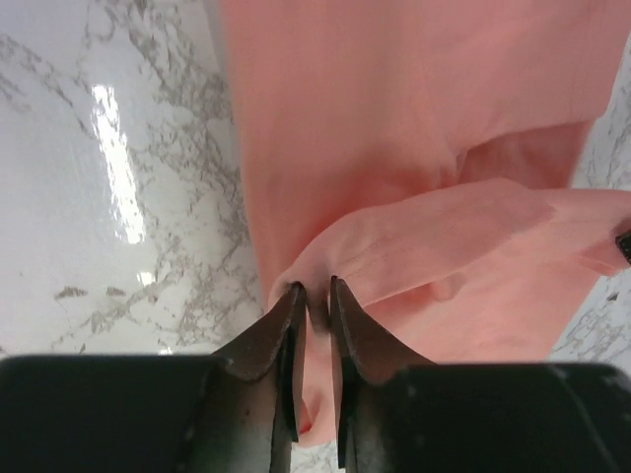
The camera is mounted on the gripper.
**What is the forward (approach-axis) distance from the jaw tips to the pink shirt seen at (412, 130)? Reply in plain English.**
Around 8.0 centimetres to go.

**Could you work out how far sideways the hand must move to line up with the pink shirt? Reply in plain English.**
It comes to 4.7 centimetres to the right.

